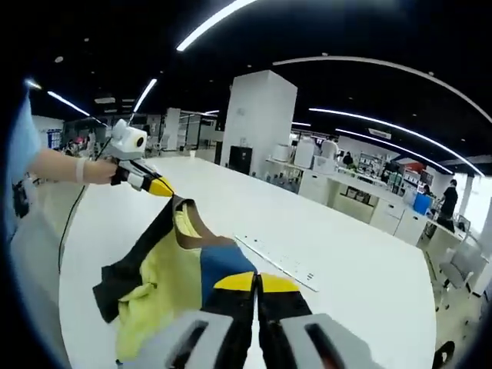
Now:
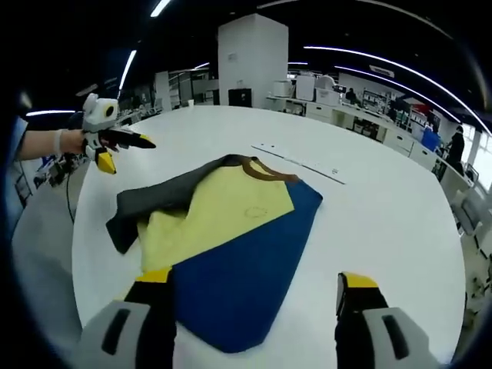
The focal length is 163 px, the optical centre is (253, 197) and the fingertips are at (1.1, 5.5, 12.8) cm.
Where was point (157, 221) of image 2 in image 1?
[135, 312]
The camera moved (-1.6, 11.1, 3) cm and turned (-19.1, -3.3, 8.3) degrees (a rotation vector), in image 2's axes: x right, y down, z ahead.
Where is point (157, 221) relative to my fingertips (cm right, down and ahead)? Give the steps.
In image 1: (135, 312)
Lens distortion: too large to triangulate
Depth ≈ 19.3 cm
Right of the camera ≈ -13.2 cm
Down from the camera ≈ 3.3 cm
From the fingertips = (right, down, depth) − fingertips = (-13.2, 3.3, 19.3) − (1.1, 5.5, 12.8) = (-14.3, -2.2, 6.5) cm
Between the fingers? no
